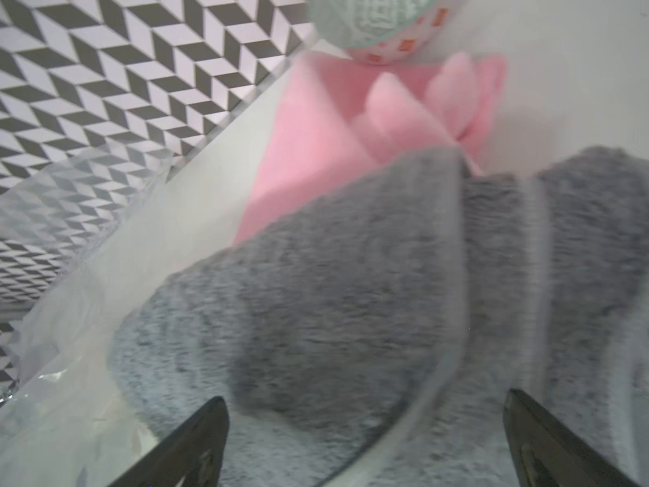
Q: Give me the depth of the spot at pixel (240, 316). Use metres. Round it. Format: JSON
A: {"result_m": 0.10}
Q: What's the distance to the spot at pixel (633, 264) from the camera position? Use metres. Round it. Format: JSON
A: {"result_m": 0.08}
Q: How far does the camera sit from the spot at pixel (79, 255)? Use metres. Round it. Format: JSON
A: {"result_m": 0.48}
